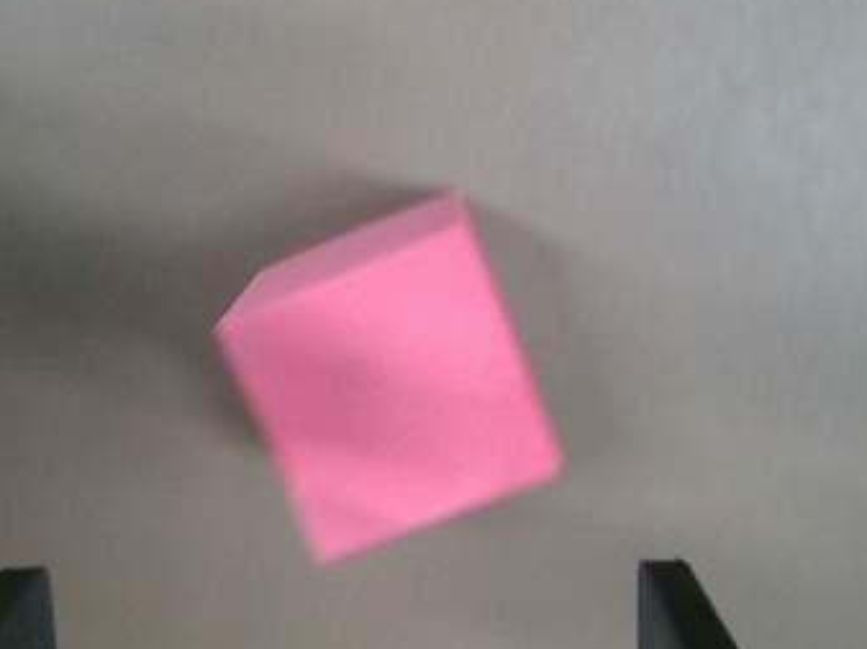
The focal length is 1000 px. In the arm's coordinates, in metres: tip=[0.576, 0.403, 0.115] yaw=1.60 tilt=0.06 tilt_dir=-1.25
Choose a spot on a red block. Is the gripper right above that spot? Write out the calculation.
Red block: at (391, 378)
Going straight down, the gripper lands at: (377, 450)
Error right in the picture ~ 0.003 m
Error up in the picture ~ 0.017 m
Picture right, in the arm's axes = (cos(yaw), sin(yaw)) = (cos(1.60), sin(1.60)) = (-0.029, 1.000)
Picture up, in the arm's axes = (-sin(yaw), cos(yaw)) = (-1.000, -0.029)
Move = error right * picture right + error up * picture up = 0.003 * (-0.029, 1.000) + 0.017 * (-1.000, -0.029) = (-0.017, 0.003) m
Target = tip + move = (0.576, 0.403) + (-0.017, 0.003) = (0.559, 0.406) m
Distance to move = sqrt((-0.017)**2 + 0.003**2) = 0.017 m
Lined up (within 0.02 m)? 0.017 < 0.02, so yes
